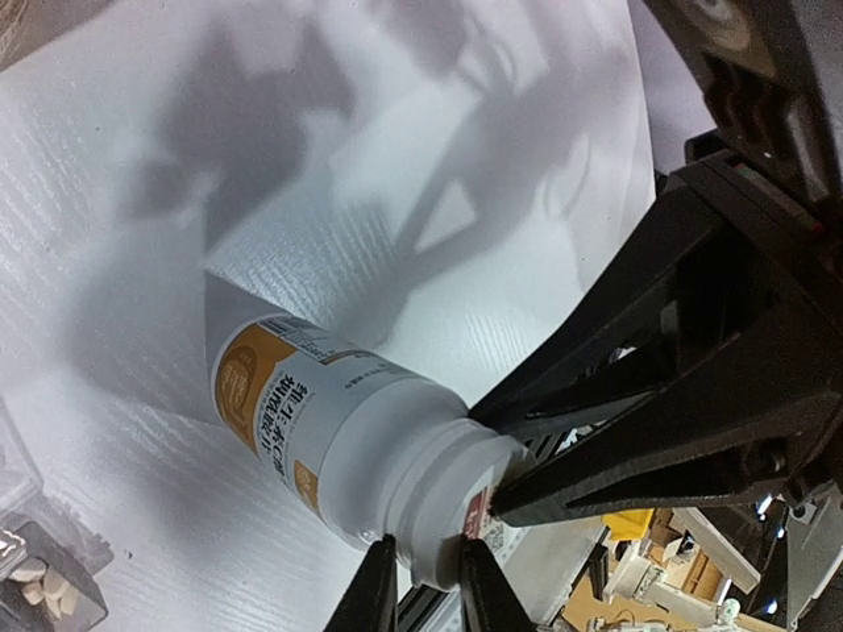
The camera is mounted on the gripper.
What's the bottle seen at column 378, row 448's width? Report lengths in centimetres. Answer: Somewhere near 4.1 centimetres.
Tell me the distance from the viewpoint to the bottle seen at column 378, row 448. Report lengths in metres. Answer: Approximately 0.095 metres.
